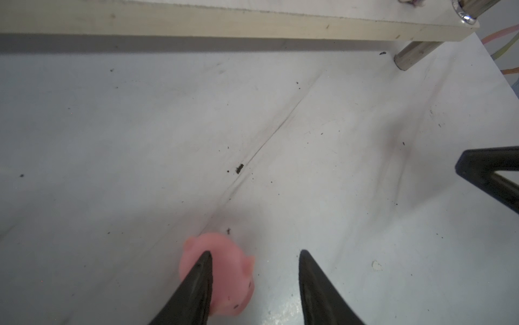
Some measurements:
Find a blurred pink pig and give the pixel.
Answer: x=224, y=270
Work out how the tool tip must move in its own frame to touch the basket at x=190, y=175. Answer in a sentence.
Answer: I can't spot any basket.
